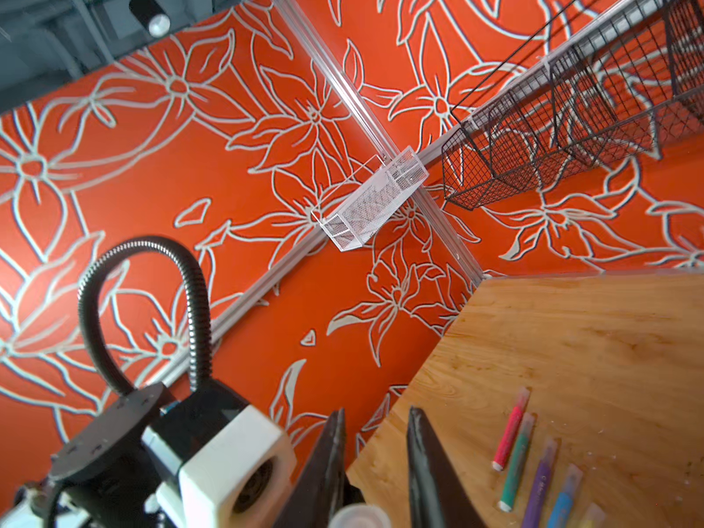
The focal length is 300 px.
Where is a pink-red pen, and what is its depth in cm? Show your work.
Location: (505, 444)
Opposite edges: (496, 470), (527, 388)
Apparent size = sqrt((527 - 496)^2 + (470 - 388)^2) = 88 px
Actual size: about 13.5 cm
Depth = focal length * actual size / apparent size = 300 * 13.5 / 88 = 46.0 cm
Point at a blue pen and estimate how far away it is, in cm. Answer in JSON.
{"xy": [564, 503], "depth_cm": 36.4}
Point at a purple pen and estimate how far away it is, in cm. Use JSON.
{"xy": [546, 464], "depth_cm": 40.9}
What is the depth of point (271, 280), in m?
0.676
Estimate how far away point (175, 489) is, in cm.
11.0
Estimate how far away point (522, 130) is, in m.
0.552
